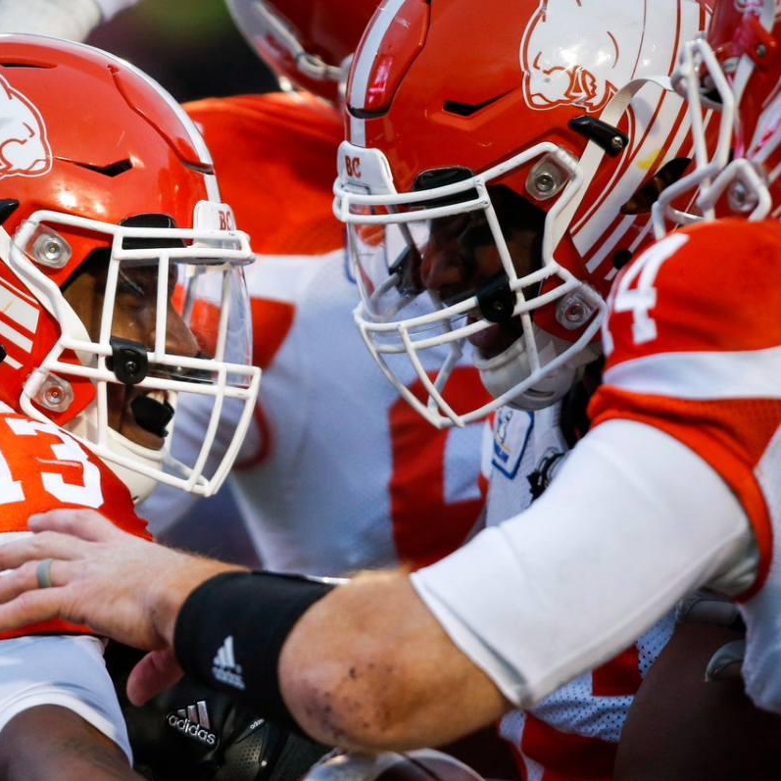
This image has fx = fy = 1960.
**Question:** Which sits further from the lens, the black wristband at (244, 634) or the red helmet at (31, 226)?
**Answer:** The red helmet.

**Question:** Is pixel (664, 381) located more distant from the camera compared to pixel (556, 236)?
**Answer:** Nope.

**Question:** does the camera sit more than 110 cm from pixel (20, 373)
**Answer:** Yep.

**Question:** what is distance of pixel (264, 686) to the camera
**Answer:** 112 cm.

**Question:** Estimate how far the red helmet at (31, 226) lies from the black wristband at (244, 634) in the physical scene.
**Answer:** 49 cm.

